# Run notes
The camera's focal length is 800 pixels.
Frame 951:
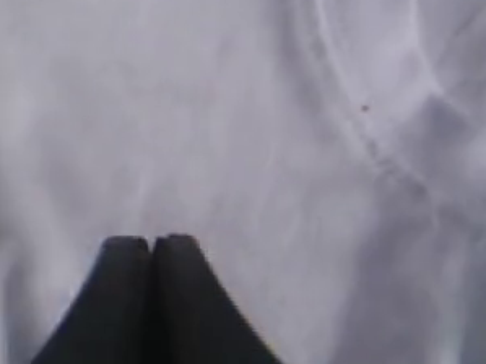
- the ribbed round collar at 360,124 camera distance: 19 cm
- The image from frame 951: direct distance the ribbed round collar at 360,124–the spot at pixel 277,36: 3 cm
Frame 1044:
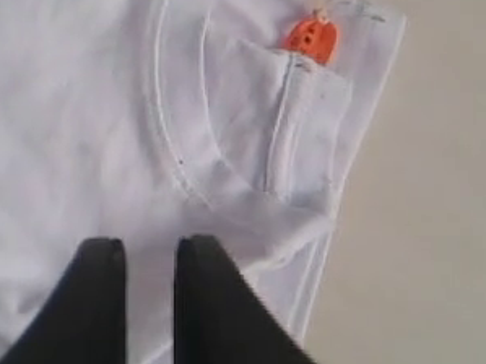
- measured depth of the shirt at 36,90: 31 cm
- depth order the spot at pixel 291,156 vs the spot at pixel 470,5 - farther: The spot at pixel 470,5
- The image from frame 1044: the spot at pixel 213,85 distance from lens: 32 cm
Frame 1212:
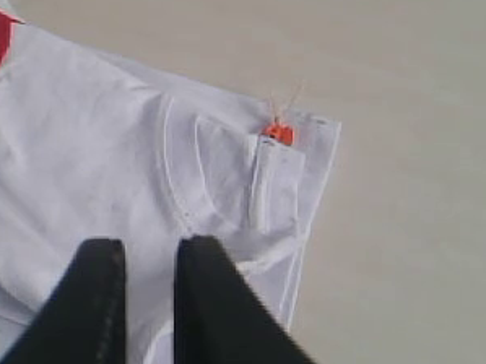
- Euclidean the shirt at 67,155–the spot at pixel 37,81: 5 cm
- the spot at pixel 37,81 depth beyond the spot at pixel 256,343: 37 cm
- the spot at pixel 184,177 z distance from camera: 44 cm
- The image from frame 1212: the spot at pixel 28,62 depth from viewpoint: 46 cm
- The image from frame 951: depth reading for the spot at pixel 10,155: 18 cm
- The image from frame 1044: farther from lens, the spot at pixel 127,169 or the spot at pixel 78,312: The spot at pixel 127,169
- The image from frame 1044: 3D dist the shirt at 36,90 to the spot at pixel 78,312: 23 cm
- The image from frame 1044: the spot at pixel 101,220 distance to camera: 31 cm
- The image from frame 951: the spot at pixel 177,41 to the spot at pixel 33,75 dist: 3 cm
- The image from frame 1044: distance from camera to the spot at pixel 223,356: 9 cm
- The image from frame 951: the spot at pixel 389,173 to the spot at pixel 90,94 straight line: 7 cm
